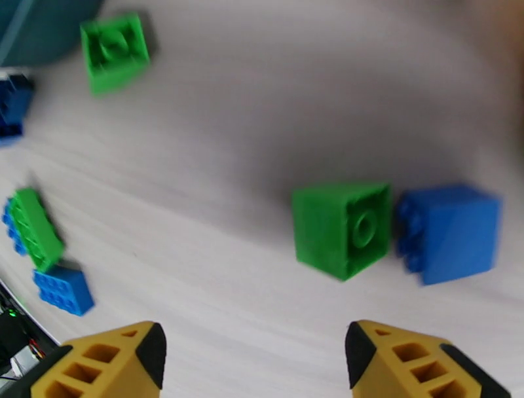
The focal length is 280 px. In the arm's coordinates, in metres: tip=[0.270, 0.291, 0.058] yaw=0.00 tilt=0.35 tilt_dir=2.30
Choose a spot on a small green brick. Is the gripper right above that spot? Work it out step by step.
Small green brick: pixel (113, 43)
Spot straight below the gripper: (286, 280)
Offset right in the picture: about -0.082 m
Offset up in the picture: about 0.122 m
Picture right, in the arm's axes = (cos(yaw), sin(yaw)) = (cos(0.00), sin(0.00)) = (1.000, 0.000)
Picture up, in the arm's axes = (-sin(yaw), cos(yaw)) = (0.000, 1.000)
Move = offset right * picture right + offset up * picture up = -0.082 * (1.000, 0.000) + 0.122 * (0.000, 1.000) = (-0.082, 0.122) m
Goal = tip + move = (0.270, 0.291) + (-0.082, 0.122) = (0.188, 0.413) m
Distance to move = sqrt((-0.082)^2 + 0.122^2) = 0.147 m
Lined up (within 0.02 m)? 0.147 >= 0.02, so no
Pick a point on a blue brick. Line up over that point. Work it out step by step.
Blue brick: pixel (64, 289)
Spot straight below the gripper: (286, 280)
Offset right in the picture: about -0.161 m
Offset up in the picture: about -0.031 m
Picture right, in the arm's axes = (cos(yaw), sin(yaw)) = (cos(0.00), sin(0.00)) = (1.000, 0.000)
Picture up, in the arm's axes = (-sin(yaw), cos(yaw)) = (0.000, 1.000)
Move = offset right * picture right + offset up * picture up = -0.161 * (1.000, 0.000) + (-0.031) * (0.000, 1.000) = (-0.161, -0.031) m
Goal = tip + move = (0.270, 0.291) + (-0.161, -0.031) = (0.109, 0.260) m
Distance to move = sqrt((-0.161)^2 + (-0.031)^2) = 0.164 m
Lined up already (within 0.02 m)? 0.164 >= 0.02, so no
